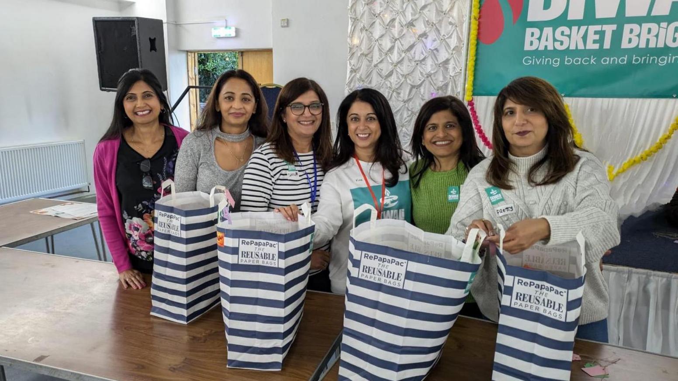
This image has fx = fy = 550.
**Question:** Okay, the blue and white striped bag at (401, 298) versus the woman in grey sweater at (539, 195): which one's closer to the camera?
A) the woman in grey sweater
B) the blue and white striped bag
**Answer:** B)

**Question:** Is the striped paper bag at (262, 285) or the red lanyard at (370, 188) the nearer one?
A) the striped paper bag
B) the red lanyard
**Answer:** A)

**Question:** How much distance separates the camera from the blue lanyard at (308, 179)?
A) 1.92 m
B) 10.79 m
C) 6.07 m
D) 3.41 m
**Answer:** A)

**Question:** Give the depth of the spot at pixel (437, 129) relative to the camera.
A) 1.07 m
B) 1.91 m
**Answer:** B)

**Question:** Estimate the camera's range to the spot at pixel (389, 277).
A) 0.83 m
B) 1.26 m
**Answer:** B)

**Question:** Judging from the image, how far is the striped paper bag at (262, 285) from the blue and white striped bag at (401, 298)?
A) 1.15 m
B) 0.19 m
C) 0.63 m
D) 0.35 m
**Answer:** D)

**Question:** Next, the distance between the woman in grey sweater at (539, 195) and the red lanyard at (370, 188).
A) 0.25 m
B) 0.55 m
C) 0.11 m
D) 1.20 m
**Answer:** B)

